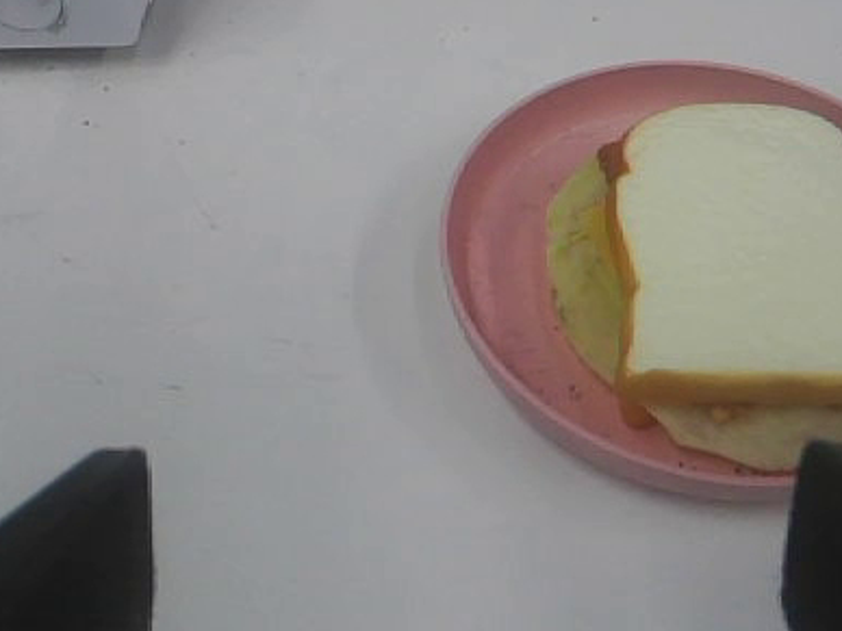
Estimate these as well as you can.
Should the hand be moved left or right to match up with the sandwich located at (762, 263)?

The sandwich located at (762, 263) lies to the gripper's right.

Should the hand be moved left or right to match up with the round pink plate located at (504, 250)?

The round pink plate located at (504, 250) lies to the gripper's right.

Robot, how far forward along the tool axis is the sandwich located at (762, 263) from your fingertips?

The forward offset of the sandwich located at (762, 263) from the gripper's fingertips along the gripper's axis is 24.9 cm.

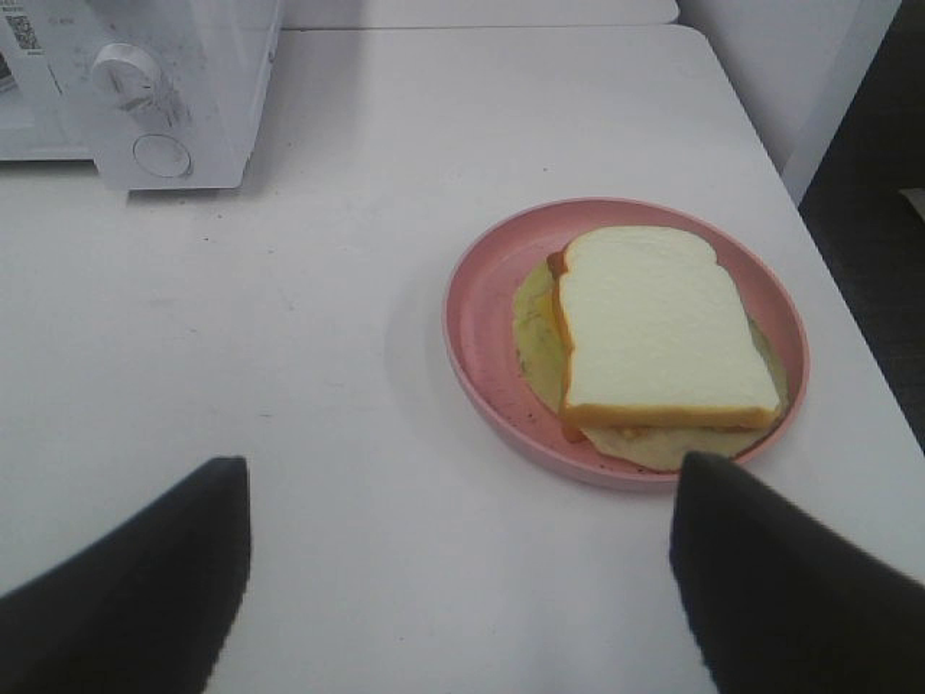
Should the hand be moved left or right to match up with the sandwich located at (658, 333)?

The sandwich located at (658, 333) lies to the gripper's right.

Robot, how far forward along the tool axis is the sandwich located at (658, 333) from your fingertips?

The forward offset of the sandwich located at (658, 333) from the gripper's fingertips along the gripper's axis is 24.9 cm.

